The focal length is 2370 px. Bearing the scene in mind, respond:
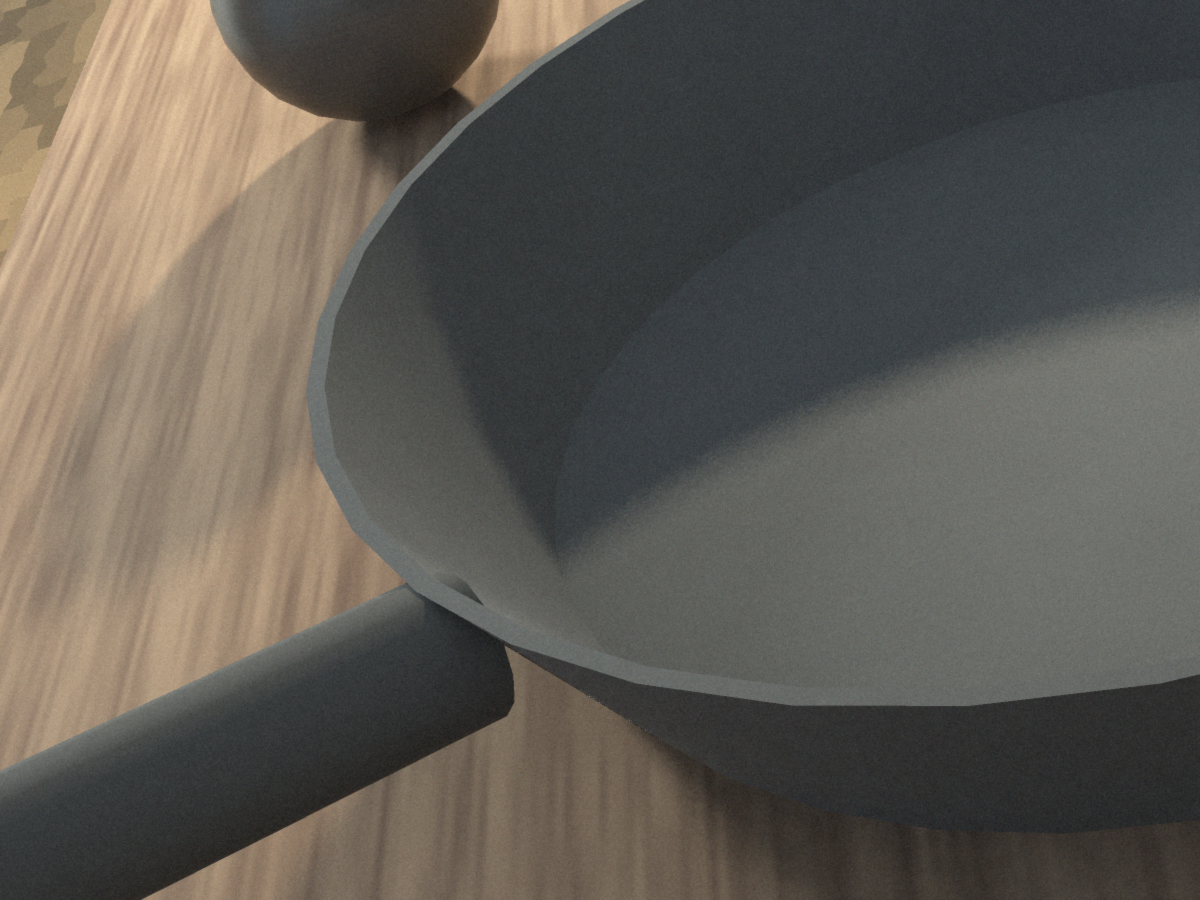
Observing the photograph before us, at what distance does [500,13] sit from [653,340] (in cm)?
17.9

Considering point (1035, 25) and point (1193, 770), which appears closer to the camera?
point (1193, 770)

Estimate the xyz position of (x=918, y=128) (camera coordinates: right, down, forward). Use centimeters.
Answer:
(6.1, -6.1, 45.3)

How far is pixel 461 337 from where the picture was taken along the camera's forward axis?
0.401 m

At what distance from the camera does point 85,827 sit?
0.931 feet

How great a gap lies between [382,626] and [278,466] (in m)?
0.136

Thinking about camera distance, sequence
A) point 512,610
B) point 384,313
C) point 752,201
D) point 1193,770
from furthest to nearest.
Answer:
1. point 752,201
2. point 384,313
3. point 512,610
4. point 1193,770

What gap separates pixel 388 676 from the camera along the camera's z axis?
30.3 centimetres

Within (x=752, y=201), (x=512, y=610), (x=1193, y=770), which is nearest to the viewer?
(x=1193, y=770)

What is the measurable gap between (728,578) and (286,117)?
0.246 meters

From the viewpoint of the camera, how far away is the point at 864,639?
341 millimetres

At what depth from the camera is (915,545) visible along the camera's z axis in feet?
1.164

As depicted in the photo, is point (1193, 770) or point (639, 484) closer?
point (1193, 770)

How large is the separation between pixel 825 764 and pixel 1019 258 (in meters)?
0.144

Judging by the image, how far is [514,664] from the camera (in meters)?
0.368

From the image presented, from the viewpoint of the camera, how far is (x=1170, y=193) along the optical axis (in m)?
0.413

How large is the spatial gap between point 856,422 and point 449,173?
8.7cm

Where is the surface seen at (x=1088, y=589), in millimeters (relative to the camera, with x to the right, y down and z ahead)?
(69, 20, 335)

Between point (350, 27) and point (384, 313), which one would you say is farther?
point (350, 27)

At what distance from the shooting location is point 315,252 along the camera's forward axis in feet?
1.652

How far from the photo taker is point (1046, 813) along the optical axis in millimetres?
297

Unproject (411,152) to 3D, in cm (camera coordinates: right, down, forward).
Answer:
(-4.2, -6.6, 52.9)

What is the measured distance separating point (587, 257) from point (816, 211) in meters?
0.047
